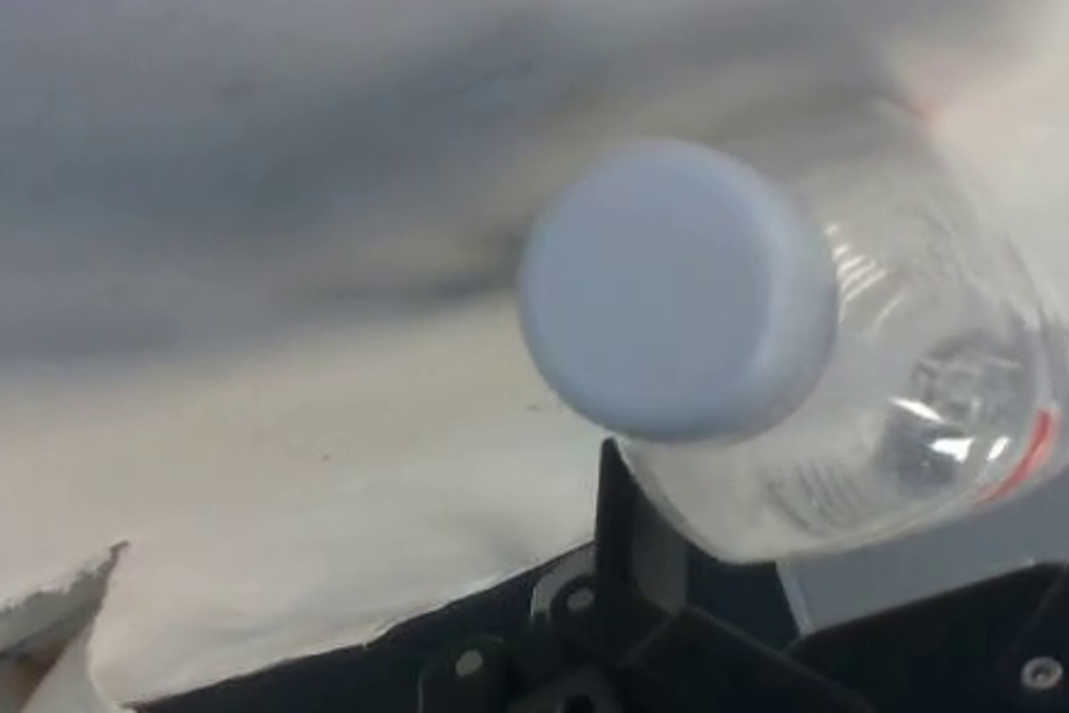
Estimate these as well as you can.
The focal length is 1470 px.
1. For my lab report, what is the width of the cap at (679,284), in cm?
About 3.4 cm
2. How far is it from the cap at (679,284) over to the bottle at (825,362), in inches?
About 0.8 in
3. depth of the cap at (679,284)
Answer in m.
About 0.152 m
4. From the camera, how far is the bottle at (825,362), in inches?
About 6.5 in
